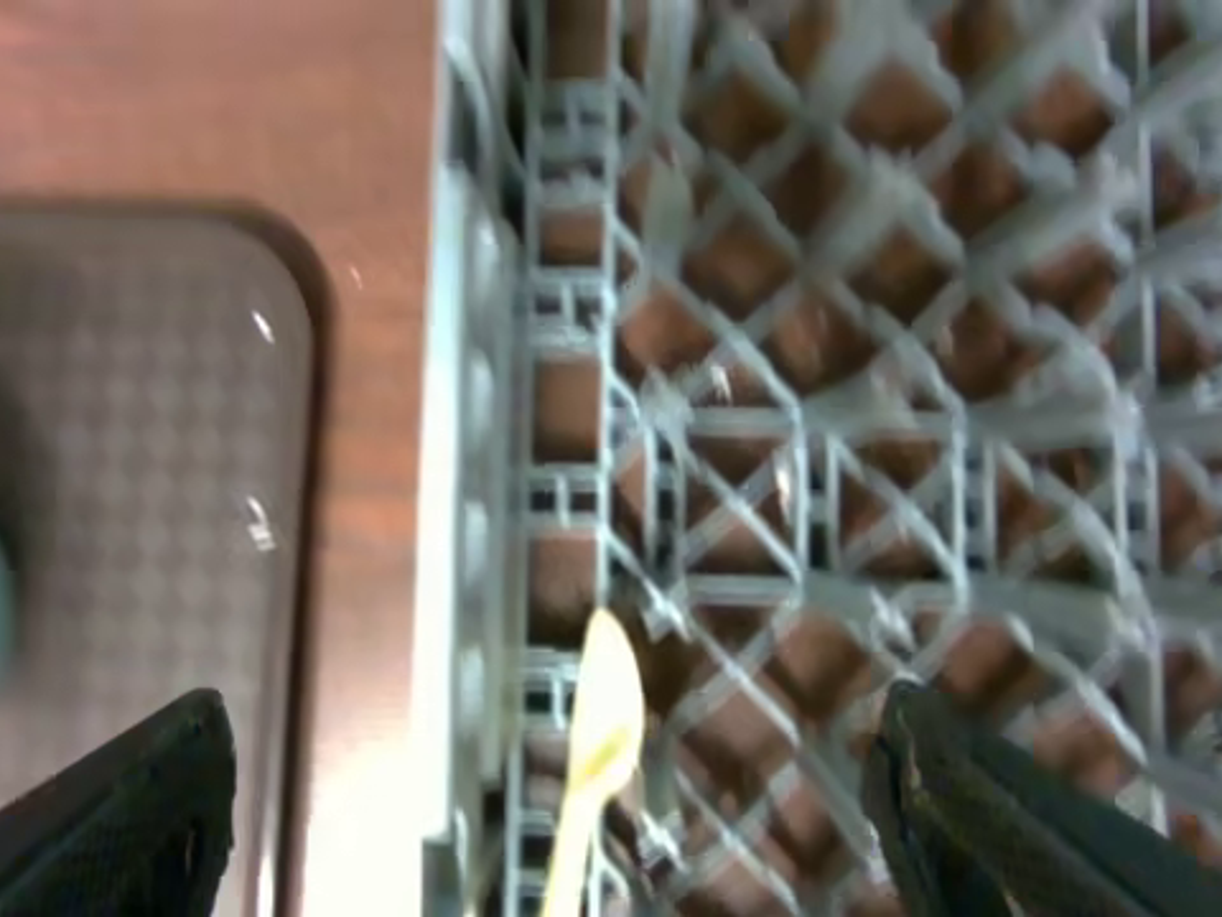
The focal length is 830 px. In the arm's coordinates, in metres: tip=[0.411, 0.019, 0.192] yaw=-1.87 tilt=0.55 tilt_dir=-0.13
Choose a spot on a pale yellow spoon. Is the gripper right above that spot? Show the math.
Pale yellow spoon: pixel (591, 739)
Spot straight below the gripper: (594, 625)
Error right in the image ~ 0.000 m
Error up in the image ~ -0.037 m
Image right, in the arm's axes = (cos(yaw), sin(yaw)) = (cos(-1.87), sin(-1.87)) = (-0.295, -0.956)
Image up, in the arm's axes = (-sin(yaw), cos(yaw)) = (0.956, -0.295)
Move = error right * image right + error up * image up = 0.000 * (-0.295, -0.956) + (-0.037) * (0.956, -0.295) = (-0.035, 0.011) m
New position = tip + move = (0.411, 0.019) + (-0.035, 0.011) = (0.376, 0.030) m
Length of the move = sqrt((-0.035)**2 + 0.011**2) = 0.037 m
Lined up (within 0.02 m)? 0.037 >= 0.02, so no
